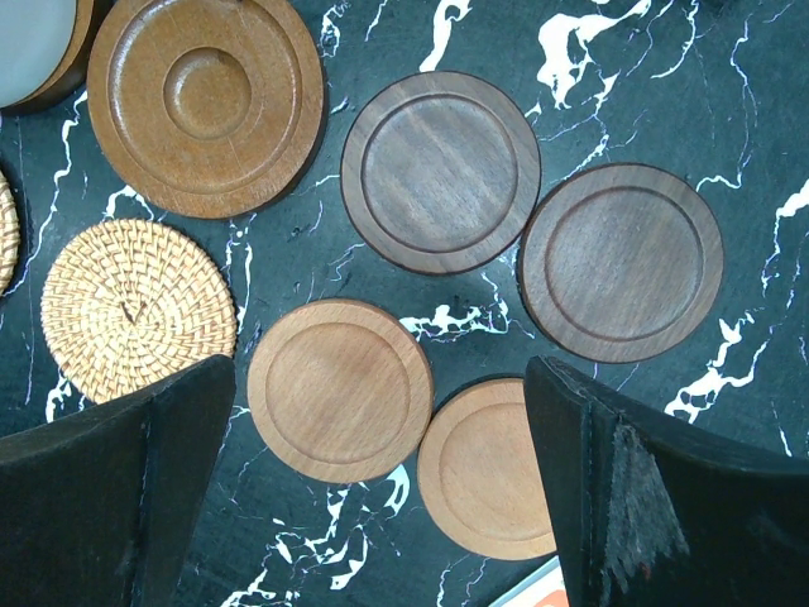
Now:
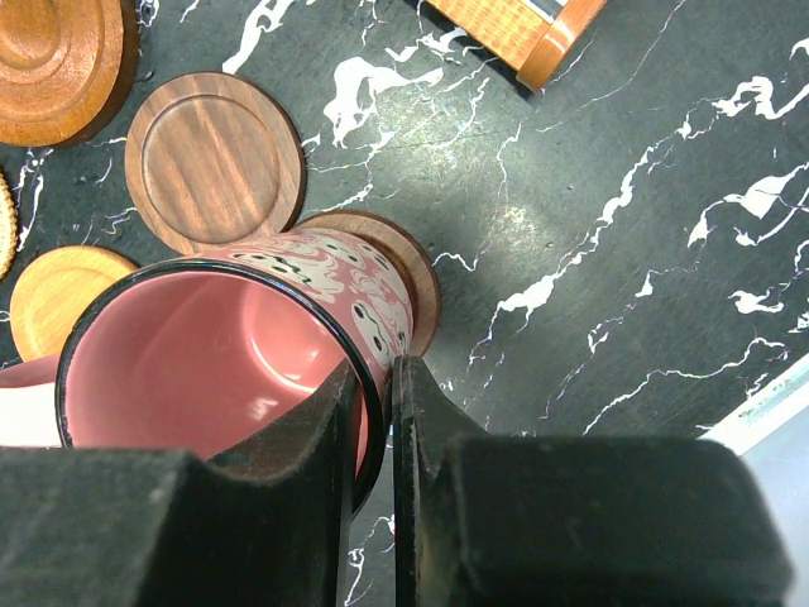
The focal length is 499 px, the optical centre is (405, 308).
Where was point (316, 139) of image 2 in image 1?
[537, 109]
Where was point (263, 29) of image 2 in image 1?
[453, 19]
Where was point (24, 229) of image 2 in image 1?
[241, 308]
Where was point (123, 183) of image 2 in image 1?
[340, 222]
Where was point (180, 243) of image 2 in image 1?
[424, 260]
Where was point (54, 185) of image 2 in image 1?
[265, 250]
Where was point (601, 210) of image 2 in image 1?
out of view
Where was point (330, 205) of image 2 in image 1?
[569, 171]
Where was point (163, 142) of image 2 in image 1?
[380, 161]
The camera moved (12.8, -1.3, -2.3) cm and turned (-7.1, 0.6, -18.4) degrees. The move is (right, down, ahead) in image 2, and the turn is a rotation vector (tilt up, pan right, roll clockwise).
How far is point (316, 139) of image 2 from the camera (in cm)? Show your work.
Match in image 1: (537, 109)
Lens distortion: small
Without the rotation = (537, 109) rotated by (7.1, -0.6, 18.4) degrees = (607, 90)
Disparity in x = 607 - 316 = 291 px
Pixels from centre = 607 - 405 = 202 px
Depth = (focal length × move right - pixels from centre × move ahead) / disparity = (499 × 12.8 - 202 × (-2.3)) / 291 = (6387.2 - (-464.6)) / 291 = 6851.8 / 291 = 23.5 cm
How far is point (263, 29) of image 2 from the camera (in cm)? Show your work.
Match in image 1: (453, 19)
Lens distortion: small
Without the rotation = (453, 19) rotated by (7.1, -0.6, 18.4) degrees = (558, -36)
Disparity in x = 558 - 263 = 295 px
Pixels from centre = 558 - 405 = 153 px
Depth = (focal length × move right - pixels from centre × move ahead) / disparity = (499 × 12.8 - 153 × (-2.3)) / 295 = (6387.2 - (-351.9)) / 295 = 6739.1 / 295 = 22.8 cm
